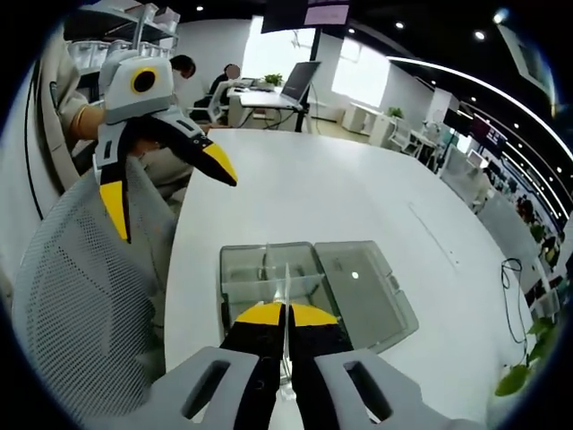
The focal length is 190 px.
Prompt: Calculate the distance from the spot at (394, 100) to the open plastic box @ (363, 287). (in m) Roughly is fine. Use a full sentence.
Response: Between the spot at (394, 100) and the open plastic box @ (363, 287), the distance is 6.00 metres.

Prompt: Depth of the spot at (443, 168) minus depth of the open plastic box @ (363, 287) (m)? Roughly is fine. Use a full sentence.
Response: In this image, the spot at (443, 168) is behind the open plastic box @ (363, 287) by roughly 1.13 metres.

Prompt: Depth to the spot at (282, 210), please. (in m) Roughly is fine. Tell me briefly.
Response: The depth of the spot at (282, 210) is 0.36 metres.

Prompt: Is the spot at (211, 285) nearer the camera than the spot at (204, 250), or is it the reverse? Use a full sentence.
Response: From the camera's viewpoint, the closer of the spot at (211, 285) and the spot at (204, 250) is the spot at (211, 285).

Prompt: What's the distance from my viewpoint to the spot at (247, 319) (m)? Roughly is fine. Use a full sentence.
Response: Looking through the camera, the spot at (247, 319) is about 0.08 metres away.

Prompt: Find the real distance, not the image one, between the spot at (282, 210) and the spot at (247, 319). (in m) Roughly is fine. Use a full sentence.
Response: Measured in 3D, the distance from the spot at (282, 210) to the spot at (247, 319) is 0.28 metres.

Prompt: What's the camera depth reading for the spot at (394, 100) (m)? Roughly is fine. Tell me briefly.
Response: The depth of the spot at (394, 100) is 4.04 metres.

